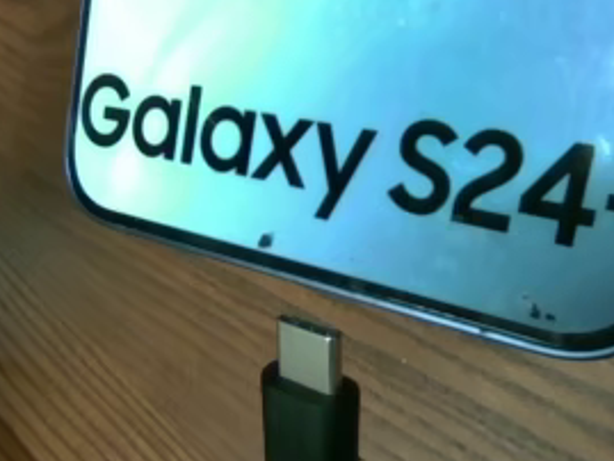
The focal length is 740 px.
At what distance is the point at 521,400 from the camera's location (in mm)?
239

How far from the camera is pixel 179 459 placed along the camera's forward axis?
0.996 ft

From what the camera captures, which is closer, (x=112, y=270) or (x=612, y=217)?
(x=612, y=217)

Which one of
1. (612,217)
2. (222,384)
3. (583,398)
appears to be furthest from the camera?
(222,384)

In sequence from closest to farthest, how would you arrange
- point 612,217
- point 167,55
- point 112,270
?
point 612,217
point 167,55
point 112,270

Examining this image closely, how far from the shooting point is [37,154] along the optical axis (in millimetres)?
376

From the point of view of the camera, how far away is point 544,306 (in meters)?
0.07

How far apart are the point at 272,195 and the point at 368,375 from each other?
198 millimetres

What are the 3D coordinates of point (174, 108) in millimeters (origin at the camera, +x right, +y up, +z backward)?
(-15, 14, -87)

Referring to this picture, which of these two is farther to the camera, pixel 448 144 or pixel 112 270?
pixel 112 270

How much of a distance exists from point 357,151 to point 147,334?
10.39 inches

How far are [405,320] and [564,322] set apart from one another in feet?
0.67

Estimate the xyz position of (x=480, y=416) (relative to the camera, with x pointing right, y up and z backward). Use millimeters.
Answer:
(59, -63, -245)

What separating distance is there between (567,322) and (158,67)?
0.05m

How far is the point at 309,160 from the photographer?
78 mm

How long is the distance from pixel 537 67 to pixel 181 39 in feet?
0.13

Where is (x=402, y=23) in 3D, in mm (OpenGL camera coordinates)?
(9, 20, -73)

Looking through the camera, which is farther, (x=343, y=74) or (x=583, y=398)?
(x=583, y=398)

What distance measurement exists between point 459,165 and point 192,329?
0.25 meters

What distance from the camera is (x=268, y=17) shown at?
0.08m

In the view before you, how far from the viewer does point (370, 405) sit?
0.27 meters

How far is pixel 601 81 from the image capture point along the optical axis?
6.4 centimetres

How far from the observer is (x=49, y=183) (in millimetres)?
368
